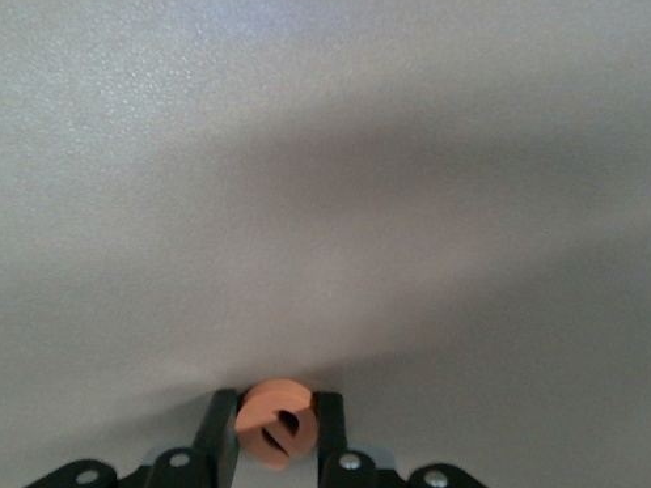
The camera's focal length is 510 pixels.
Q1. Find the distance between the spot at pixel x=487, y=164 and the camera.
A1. 14.1 cm

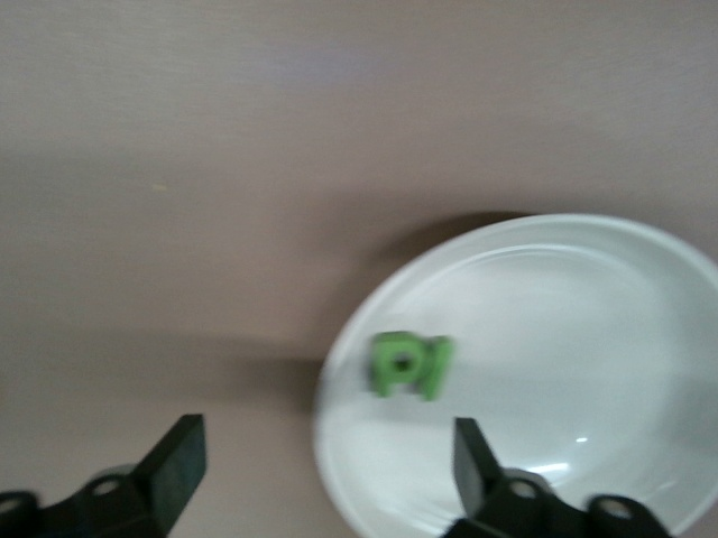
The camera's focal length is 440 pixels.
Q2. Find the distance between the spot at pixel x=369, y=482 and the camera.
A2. 21.9 cm

